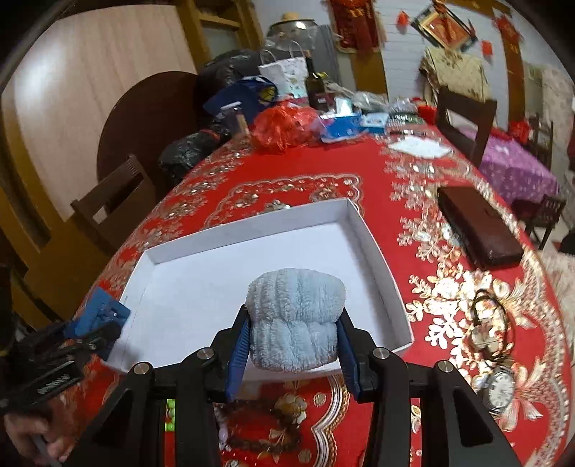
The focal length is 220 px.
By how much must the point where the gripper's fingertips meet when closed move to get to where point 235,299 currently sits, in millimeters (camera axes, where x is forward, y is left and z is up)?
(116, 63, -14)

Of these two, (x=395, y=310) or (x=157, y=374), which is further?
(x=395, y=310)

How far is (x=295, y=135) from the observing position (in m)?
0.578

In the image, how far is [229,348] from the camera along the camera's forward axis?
8.0cm

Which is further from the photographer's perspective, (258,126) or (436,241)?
(258,126)

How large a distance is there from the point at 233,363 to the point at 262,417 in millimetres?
123

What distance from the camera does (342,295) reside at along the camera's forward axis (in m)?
0.107

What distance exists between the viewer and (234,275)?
10.74 inches

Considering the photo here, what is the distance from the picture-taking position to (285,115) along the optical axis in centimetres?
55.8

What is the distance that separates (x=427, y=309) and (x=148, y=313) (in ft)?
1.128

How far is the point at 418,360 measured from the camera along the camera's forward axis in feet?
0.498

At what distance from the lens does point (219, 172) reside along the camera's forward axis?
0.593 metres

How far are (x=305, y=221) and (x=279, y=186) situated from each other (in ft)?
0.532

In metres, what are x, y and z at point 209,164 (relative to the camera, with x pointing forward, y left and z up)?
(0.692, 0.279, 0.315)

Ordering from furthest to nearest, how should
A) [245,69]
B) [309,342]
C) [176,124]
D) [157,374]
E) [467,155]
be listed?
1. [176,124]
2. [245,69]
3. [467,155]
4. [309,342]
5. [157,374]

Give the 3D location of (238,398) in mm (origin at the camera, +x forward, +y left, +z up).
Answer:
(165, 46, -129)

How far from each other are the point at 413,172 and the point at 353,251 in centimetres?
25.4

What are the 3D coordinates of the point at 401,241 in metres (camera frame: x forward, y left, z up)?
(0.251, -0.139, 0.016)

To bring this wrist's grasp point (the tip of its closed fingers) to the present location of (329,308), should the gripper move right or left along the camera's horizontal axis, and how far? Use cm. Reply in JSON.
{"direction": "right", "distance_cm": 1.8}

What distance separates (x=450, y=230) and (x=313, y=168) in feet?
1.027

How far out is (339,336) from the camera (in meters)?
0.096

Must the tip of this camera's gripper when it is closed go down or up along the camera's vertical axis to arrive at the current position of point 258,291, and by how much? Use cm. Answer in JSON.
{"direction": "up", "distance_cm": 1.9}

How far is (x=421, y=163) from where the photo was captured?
0.385 meters

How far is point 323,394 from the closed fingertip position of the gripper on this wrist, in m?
0.086

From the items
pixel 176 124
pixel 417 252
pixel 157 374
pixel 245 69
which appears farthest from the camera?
pixel 176 124

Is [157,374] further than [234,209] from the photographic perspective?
No

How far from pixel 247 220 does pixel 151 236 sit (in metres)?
0.276
